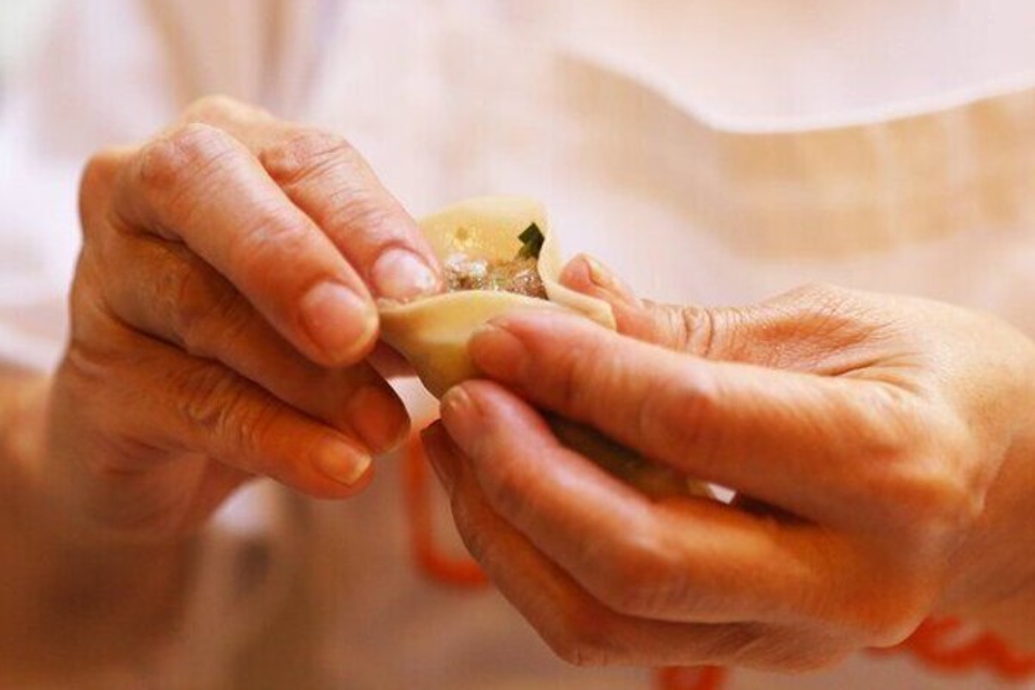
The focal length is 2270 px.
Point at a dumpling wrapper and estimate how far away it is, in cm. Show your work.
Pixel: (473, 309)
Opposite edges: (420, 223), (652, 494)
Size in the image = √((652 - 420)² + (494 - 223)²) = 357 px
True size ≈ 6.2 cm
Depth = focal length · true size / size in the image = 2270 · 6.2 / 357 = 39.4 cm
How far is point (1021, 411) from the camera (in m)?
0.405
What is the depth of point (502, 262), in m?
0.422
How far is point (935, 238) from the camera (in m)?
0.498
